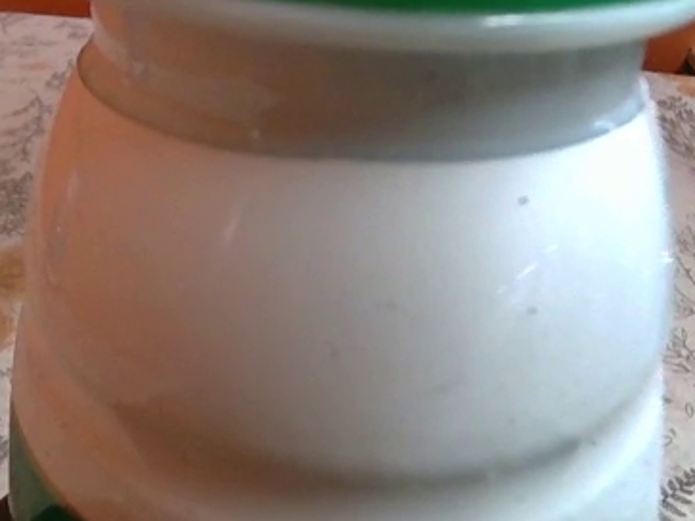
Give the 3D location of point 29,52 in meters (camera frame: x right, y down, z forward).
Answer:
(-0.236, -0.155, 0.532)

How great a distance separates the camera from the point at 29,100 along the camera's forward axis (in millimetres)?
461

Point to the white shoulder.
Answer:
(345, 288)

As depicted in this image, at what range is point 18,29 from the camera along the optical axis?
22.50 inches

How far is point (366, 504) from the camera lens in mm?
40

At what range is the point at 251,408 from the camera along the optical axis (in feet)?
0.127

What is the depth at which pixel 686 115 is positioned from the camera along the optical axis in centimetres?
51.6

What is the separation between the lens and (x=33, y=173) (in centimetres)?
38.3

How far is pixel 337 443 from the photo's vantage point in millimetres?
39

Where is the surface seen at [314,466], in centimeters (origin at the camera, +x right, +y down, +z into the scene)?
(-0.2, 1.1, 3.9)

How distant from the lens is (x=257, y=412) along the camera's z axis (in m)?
0.039
